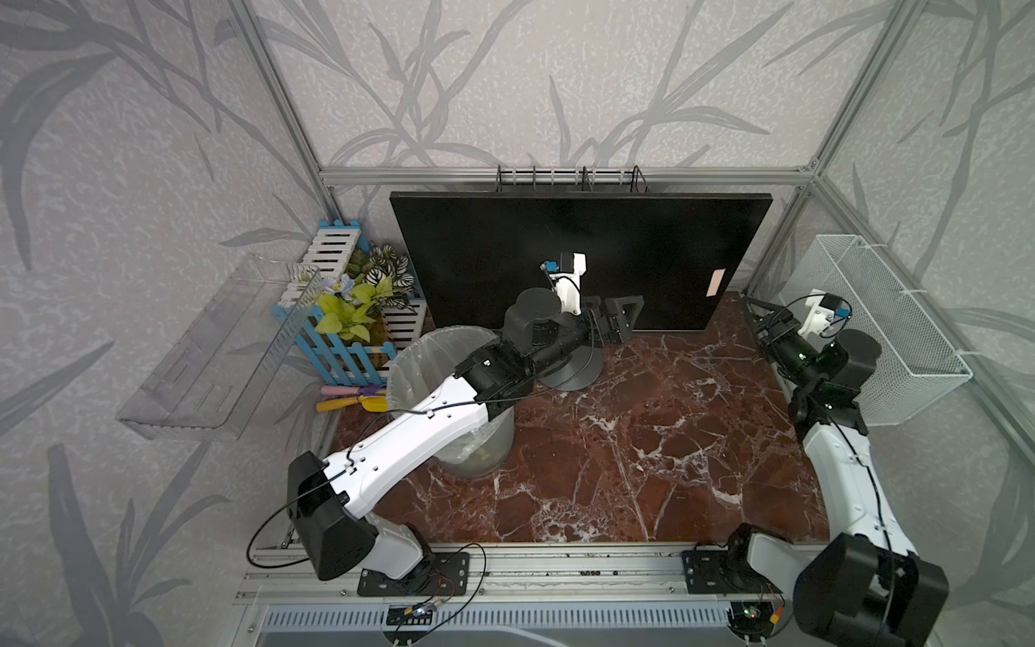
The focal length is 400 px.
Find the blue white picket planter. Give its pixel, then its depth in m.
(329, 253), 0.938 m
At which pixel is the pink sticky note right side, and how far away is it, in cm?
(712, 290), 79.6 cm
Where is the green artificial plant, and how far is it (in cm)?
(373, 272), 86.9 cm
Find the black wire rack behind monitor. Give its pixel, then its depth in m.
(506, 177), 0.958 m
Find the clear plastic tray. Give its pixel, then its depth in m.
(215, 378), 0.693 m
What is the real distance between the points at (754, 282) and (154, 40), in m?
1.411
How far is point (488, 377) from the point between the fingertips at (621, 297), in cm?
26.7
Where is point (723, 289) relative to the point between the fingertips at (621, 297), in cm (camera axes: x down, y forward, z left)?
-2.5, 15.1, -23.4
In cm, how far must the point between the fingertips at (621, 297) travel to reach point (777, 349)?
28.0
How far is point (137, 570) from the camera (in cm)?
55.9
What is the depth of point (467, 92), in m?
0.840
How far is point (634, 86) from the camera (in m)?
0.837
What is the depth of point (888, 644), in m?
0.397
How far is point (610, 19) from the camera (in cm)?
74.9
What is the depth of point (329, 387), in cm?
100.5
